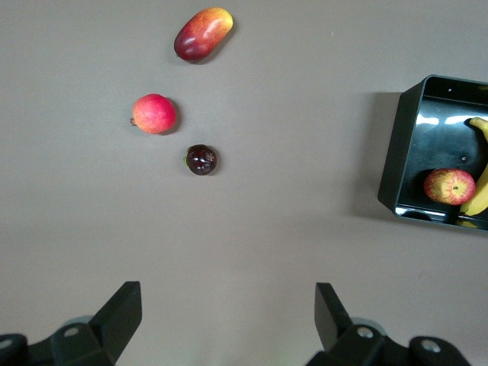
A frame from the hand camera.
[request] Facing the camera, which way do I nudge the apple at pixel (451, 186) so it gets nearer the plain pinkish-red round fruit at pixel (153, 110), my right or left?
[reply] right
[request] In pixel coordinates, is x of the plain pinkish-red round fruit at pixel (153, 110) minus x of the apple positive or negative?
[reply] negative
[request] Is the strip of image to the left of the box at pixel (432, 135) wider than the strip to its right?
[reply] yes
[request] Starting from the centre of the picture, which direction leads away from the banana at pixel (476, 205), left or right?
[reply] left
